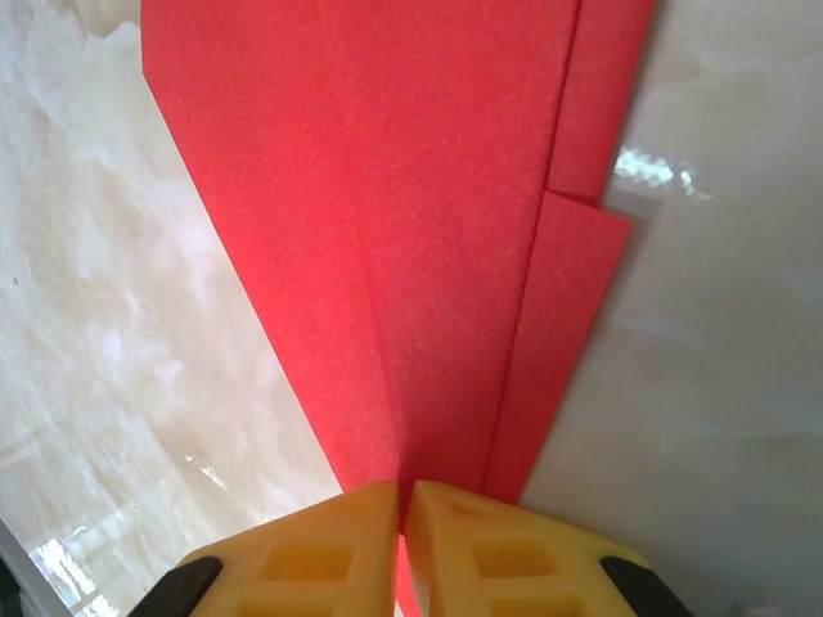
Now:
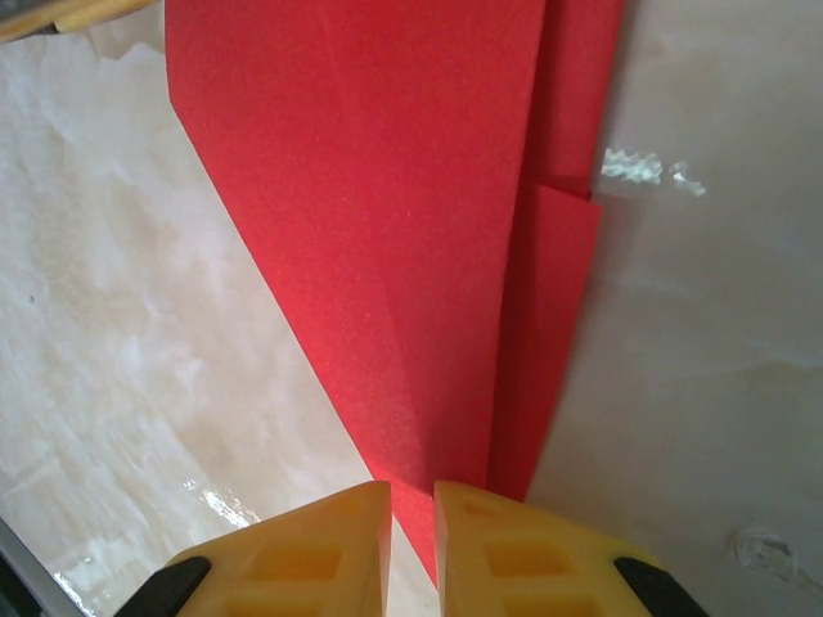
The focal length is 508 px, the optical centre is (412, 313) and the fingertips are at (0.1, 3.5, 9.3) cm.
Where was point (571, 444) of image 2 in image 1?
[559, 489]
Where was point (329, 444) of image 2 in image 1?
[307, 460]
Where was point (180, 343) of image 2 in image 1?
[161, 342]
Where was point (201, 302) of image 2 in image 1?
[183, 302]
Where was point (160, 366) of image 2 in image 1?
[140, 364]
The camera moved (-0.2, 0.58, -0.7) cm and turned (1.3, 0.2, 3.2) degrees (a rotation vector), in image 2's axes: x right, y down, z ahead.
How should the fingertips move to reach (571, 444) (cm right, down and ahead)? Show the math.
Same point in image 1: (559, 489)
Lens distortion: small
Without the rotation = (559, 489) rotated by (-1.3, -0.2, -3.2) degrees = (568, 493)
Disparity in y = 493 - 444 = 49 px
Pixels from centre = 493 - 313 = 180 px
Depth = (focal length × move down - pixels from centre × move ahead) / disparity = (508 × 0.58 - 180 × (-0.7)) / 49 = (294.64 - (-126)) / 49 = 420.64 / 49 = 8.6 cm
Right of the camera = (x - centre x) × depth / focal length = (571 - 412) × 8.6 / 508 = 2.7 cm
Down from the camera = (y - centre y) × depth / focal length = (444 - 313) × 8.6 / 508 = 2.2 cm
From the fingertips = (right, down, depth) - fingertips = (2.7, 2.2, 8.6) - (0.1, 3.5, 9.3) = (2.6, -1.3, -0.7) cm
Between the fingers? maybe
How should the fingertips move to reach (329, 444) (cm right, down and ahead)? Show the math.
Same point in image 1: (307, 460)
Lens distortion: small
Without the rotation = (307, 460) rotated by (-1.3, -0.2, -3.2) degrees = (313, 478)
Disparity in y = 478 - 444 = 34 px
Pixels from centre = 478 - 313 = 165 px
Depth = (focal length × move down - pixels from centre × move ahead) / disparity = (508 × 0.58 - 165 × (-0.7)) / 34 = (294.64 - (-115.5)) / 34 = 410.14 / 34 = 12.1 cm
Right of the camera = (x - centre x) × depth / focal length = (329 - 412) × 12.1 / 508 = -2.0 cm
Down from the camera = (y - centre y) × depth / focal length = (444 - 313) × 12.1 / 508 = 3.1 cm
From the fingertips = (right, down, depth) - fingertips = (-2.0, 3.1, 12.1) - (0.1, 3.5, 9.3) = (-2.1, -0.4, 2.8) cm
Between the fingers? no
